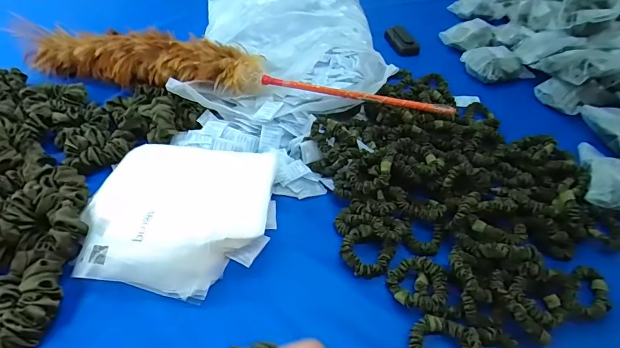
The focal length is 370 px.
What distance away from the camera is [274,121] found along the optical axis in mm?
599

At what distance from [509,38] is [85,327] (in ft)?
3.010

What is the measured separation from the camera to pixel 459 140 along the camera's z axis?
0.567 m

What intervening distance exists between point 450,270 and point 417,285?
0.131 feet

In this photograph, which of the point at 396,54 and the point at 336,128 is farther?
the point at 396,54

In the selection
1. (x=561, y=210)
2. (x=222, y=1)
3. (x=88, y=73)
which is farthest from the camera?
(x=222, y=1)

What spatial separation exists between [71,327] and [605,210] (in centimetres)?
67.4

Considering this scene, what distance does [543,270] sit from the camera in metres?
0.396

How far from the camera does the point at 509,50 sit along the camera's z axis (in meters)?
0.795

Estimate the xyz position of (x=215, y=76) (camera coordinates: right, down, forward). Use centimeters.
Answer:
(-15.5, -15.9, 60.9)

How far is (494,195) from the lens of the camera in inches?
19.69

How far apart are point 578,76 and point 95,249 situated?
2.563 feet

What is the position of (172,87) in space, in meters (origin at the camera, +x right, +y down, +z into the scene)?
(-0.221, -0.138, 0.598)

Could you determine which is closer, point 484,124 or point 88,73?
point 484,124

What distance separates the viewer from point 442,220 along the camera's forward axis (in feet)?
1.581

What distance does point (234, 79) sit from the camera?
60.1cm

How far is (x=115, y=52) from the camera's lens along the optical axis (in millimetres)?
668

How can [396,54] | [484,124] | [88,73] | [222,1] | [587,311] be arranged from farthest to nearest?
[222,1] → [396,54] → [88,73] → [484,124] → [587,311]

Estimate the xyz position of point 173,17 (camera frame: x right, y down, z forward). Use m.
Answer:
(-0.525, -0.605, 1.439)

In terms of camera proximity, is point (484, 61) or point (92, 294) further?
point (484, 61)

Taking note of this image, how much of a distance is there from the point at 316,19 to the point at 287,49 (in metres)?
0.146

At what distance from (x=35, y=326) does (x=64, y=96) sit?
0.434 m

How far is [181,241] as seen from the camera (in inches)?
16.31
